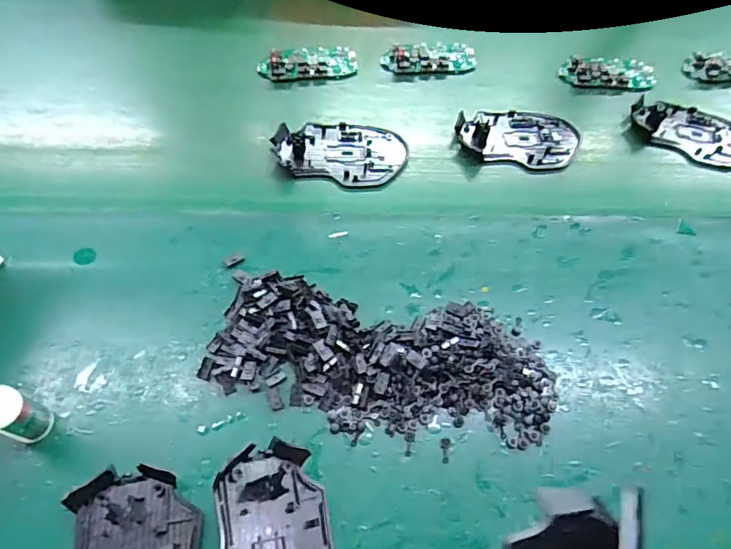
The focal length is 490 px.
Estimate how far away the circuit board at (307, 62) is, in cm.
49.5
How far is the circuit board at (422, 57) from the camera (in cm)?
51.5
